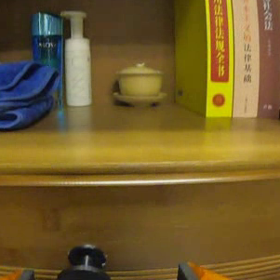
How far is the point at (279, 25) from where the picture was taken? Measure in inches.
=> 16.7 in
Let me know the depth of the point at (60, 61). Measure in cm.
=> 53.6 cm
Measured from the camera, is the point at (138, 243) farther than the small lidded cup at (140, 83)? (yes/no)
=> No
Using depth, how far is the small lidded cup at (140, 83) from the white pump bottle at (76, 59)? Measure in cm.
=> 13.3 cm
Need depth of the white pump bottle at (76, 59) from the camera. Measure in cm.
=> 54.6 cm
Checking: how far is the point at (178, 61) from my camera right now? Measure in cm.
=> 58.2 cm
